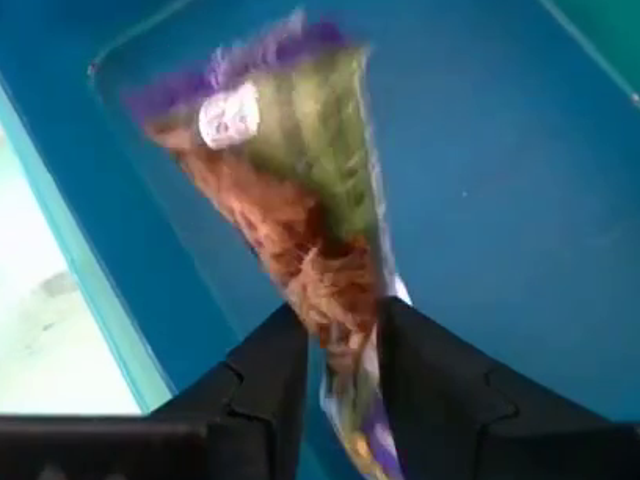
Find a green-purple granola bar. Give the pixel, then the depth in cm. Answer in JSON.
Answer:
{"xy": [295, 214], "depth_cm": 8.6}

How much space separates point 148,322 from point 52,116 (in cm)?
7.5

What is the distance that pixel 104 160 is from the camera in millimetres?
168

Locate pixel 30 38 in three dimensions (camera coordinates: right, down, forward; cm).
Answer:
(-9.9, -6.9, 16.7)

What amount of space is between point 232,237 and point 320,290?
0.332 feet

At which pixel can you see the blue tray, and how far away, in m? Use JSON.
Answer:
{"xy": [546, 229], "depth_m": 0.181}

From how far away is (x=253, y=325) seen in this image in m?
0.180

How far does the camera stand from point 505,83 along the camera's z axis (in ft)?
0.628

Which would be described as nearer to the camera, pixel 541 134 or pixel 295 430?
pixel 295 430

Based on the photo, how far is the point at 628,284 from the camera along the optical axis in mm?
176

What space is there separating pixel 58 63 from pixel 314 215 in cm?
14.9

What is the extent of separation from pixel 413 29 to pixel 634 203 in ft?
0.335

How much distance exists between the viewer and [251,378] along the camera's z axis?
0.227 feet

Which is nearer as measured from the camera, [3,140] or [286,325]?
[286,325]

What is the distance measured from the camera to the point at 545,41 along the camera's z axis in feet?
0.632

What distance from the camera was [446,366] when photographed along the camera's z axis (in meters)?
0.074

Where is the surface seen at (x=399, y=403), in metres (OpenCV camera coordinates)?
(0.013, 0.028, 0.088)

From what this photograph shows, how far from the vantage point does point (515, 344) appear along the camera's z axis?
6.90 inches
